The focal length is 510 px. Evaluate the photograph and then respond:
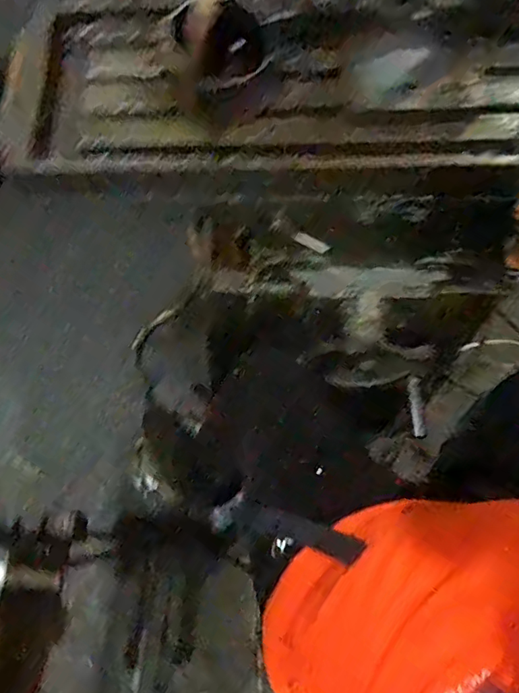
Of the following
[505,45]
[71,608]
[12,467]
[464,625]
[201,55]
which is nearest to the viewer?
[464,625]

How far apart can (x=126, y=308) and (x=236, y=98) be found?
91.8 cm

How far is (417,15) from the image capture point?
0.585 meters

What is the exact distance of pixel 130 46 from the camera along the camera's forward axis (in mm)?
608

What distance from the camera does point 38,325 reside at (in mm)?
1378

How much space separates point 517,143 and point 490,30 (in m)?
0.124

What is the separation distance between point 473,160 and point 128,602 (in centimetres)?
109.1

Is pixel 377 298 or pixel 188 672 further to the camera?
pixel 188 672

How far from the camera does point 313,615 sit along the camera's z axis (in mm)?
455

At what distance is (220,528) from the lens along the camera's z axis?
3.428 ft

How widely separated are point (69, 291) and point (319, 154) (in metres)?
1.035

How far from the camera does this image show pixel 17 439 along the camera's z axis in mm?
1276

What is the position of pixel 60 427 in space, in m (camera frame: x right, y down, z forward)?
(-0.557, 0.232, 1.341)

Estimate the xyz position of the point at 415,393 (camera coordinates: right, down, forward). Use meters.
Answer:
(0.196, 0.069, 0.693)

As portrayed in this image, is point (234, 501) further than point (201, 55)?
Yes

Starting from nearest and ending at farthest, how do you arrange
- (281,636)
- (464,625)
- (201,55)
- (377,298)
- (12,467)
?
1. (464,625)
2. (281,636)
3. (201,55)
4. (377,298)
5. (12,467)

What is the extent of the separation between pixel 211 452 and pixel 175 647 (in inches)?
19.45

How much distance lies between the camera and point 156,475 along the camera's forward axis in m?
1.041

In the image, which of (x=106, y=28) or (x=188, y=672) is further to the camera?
(x=188, y=672)

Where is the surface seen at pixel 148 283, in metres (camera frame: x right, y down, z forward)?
(-0.310, -0.158, 1.389)

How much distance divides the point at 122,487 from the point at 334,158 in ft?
3.469

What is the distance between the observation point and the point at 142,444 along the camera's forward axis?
3.459ft

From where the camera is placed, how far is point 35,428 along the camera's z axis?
1.309 metres
